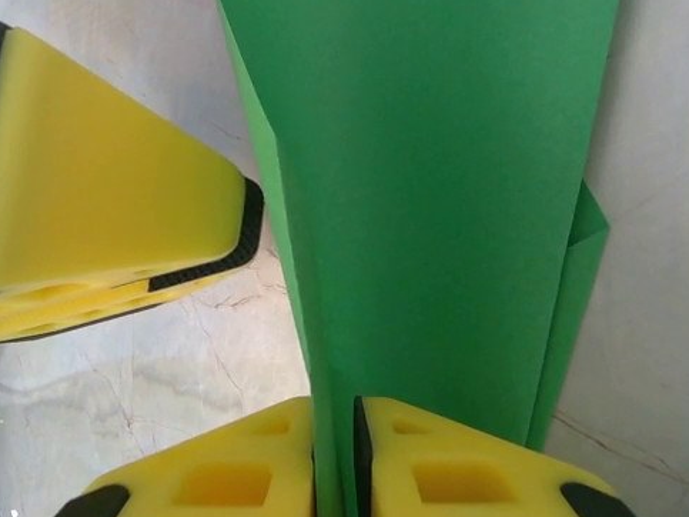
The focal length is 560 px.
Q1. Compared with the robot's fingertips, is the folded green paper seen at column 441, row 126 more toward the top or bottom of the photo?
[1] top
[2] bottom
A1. [1] top

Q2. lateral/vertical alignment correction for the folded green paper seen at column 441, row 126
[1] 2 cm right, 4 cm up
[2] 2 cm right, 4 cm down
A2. [1] 2 cm right, 4 cm up

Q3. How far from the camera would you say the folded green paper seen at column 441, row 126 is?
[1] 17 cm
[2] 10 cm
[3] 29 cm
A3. [2] 10 cm

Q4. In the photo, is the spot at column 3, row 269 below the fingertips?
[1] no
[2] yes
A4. [1] no

